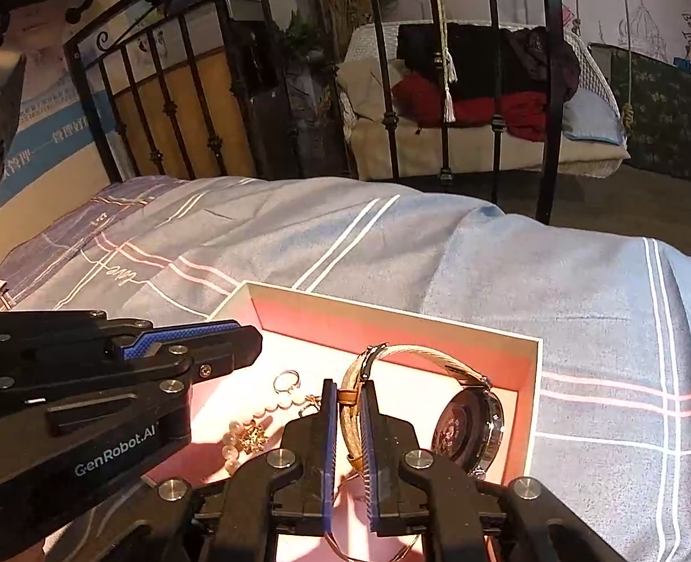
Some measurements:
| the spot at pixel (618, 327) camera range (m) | 0.21 |
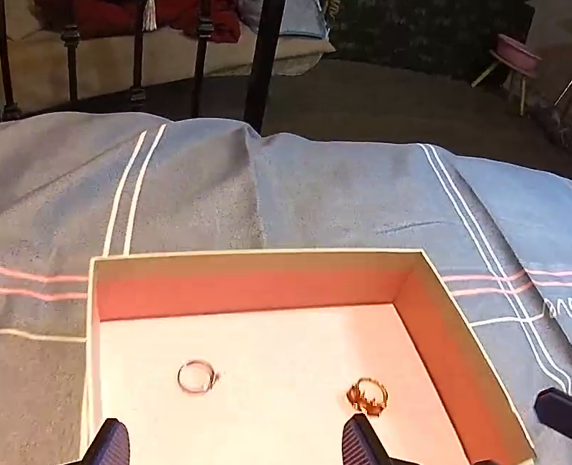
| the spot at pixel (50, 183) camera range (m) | 0.28 |
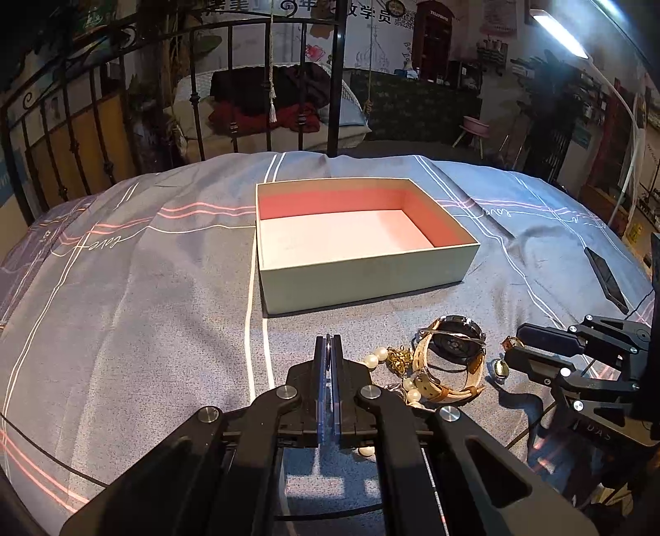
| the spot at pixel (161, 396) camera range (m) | 0.13 |
